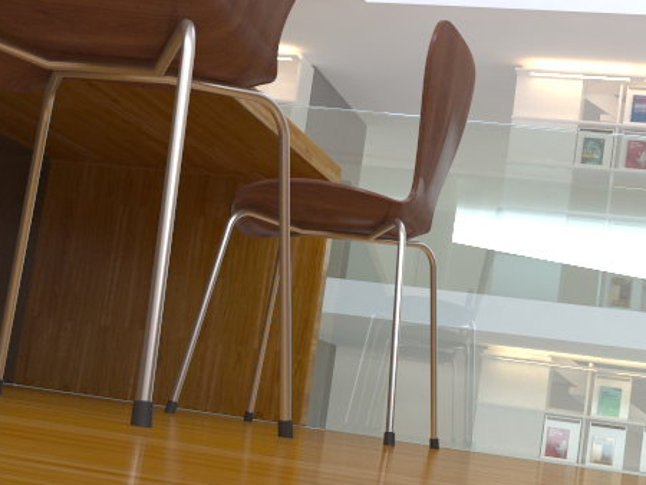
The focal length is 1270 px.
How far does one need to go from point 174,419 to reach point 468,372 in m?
1.51

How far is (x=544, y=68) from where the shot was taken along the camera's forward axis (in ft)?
30.4

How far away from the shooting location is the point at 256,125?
95.9 inches

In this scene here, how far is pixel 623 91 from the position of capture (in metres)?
9.24

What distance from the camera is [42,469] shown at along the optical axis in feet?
1.24

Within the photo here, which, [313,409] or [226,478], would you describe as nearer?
[226,478]

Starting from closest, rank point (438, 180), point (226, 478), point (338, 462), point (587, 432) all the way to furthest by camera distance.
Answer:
point (226, 478)
point (338, 462)
point (438, 180)
point (587, 432)

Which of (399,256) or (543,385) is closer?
(399,256)

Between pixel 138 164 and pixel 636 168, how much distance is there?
3.82 feet

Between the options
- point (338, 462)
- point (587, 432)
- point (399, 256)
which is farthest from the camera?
point (587, 432)

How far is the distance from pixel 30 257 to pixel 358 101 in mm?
8069

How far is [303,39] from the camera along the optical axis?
9.40 m

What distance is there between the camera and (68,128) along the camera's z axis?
2716mm

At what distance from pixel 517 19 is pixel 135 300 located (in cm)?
579

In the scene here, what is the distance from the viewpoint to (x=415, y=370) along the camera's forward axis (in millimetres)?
2950

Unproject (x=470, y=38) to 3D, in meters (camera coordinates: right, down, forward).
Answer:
(1.02, -1.41, 8.83)

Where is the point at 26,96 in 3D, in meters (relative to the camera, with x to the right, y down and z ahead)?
(-0.58, -0.28, 2.47)

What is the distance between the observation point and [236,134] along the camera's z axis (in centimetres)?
254

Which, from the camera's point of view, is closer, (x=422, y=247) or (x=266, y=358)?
(x=422, y=247)

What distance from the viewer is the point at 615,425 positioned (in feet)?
9.37

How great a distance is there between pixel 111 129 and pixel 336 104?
26.8 feet

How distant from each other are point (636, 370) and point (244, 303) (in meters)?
0.90

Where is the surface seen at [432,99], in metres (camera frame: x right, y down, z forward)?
(0.18, -0.23, 2.07)
